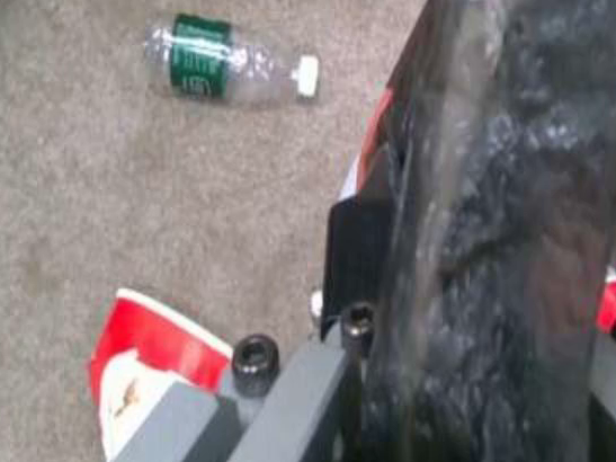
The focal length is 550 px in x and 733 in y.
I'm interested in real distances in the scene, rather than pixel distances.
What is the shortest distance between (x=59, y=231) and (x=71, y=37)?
0.593 ft

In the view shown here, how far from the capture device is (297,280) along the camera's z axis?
0.511 m

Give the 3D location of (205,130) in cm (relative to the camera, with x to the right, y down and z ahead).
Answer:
(-10.4, -7.8, 56.8)

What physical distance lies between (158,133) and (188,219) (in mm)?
84

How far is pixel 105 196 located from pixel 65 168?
0.152 ft

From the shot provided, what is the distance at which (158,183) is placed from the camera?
54.0 cm

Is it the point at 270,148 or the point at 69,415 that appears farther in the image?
the point at 270,148

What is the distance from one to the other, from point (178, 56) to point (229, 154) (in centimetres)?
8.7

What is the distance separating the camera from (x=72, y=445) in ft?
1.473

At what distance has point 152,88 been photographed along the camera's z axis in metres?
0.583

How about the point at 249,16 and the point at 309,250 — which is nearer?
the point at 309,250

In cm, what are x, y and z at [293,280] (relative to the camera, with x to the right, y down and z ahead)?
(-1.2, 3.3, 51.1)

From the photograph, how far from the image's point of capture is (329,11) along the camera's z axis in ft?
2.138

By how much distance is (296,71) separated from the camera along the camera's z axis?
0.575 metres

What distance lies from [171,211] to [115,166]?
0.222ft

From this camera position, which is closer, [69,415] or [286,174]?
[69,415]

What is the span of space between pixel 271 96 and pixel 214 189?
0.320ft

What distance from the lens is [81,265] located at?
50.4 centimetres

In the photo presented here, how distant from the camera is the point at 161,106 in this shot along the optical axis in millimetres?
575

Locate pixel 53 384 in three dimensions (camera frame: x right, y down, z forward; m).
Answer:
(-0.202, 0.091, 0.465)

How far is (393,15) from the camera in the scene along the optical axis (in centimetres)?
65.9
